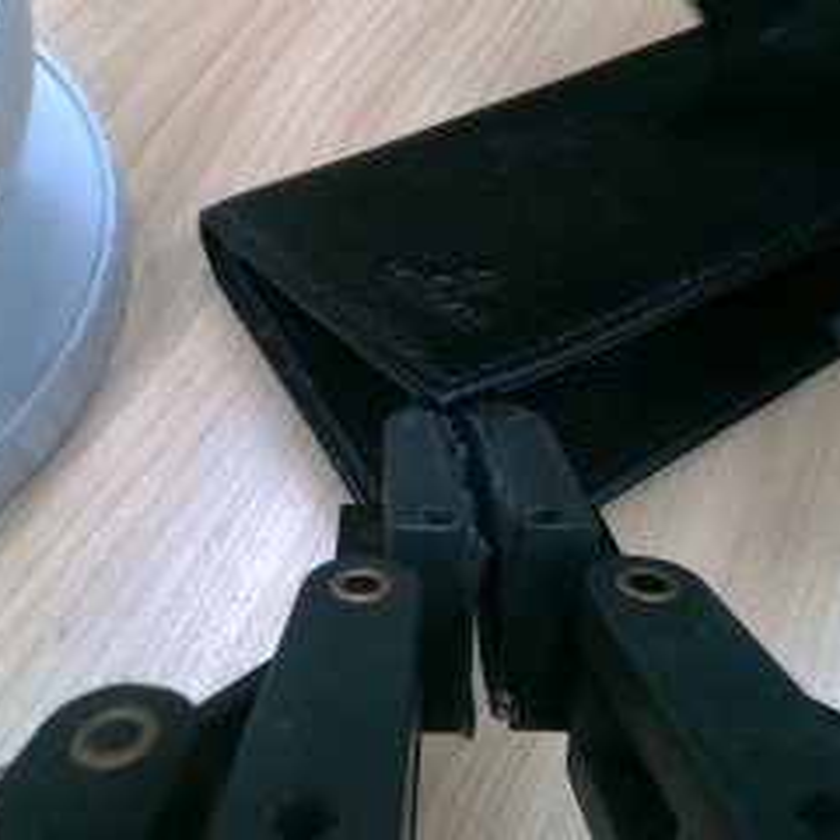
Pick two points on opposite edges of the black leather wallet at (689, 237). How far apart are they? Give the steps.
Real size ~ 8.7 cm
Edges: (624, 57), (751, 406)
Size in the image = sqrt((751 - 624)**2 + (406 - 57)**2) = 371 px
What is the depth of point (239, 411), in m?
0.161
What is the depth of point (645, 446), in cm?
15.9
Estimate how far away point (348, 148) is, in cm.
19.8
